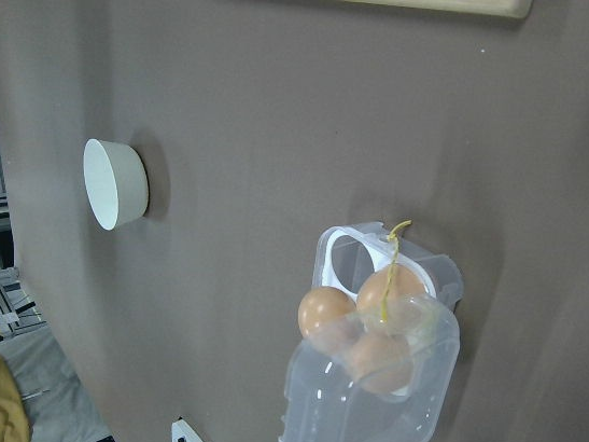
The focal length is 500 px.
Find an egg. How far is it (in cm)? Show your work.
Location: (380, 358)
Edges: (377, 333), (377, 394)
Size in pixels = 394 - 333 = 61 px
Physical size ≈ 2.8 cm
Depth = focal length * physical size / size in pixels = 500 * 2.8 / 61 = 23.0 cm
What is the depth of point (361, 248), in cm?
37.2
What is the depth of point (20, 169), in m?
1.230
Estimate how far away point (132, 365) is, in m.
0.861
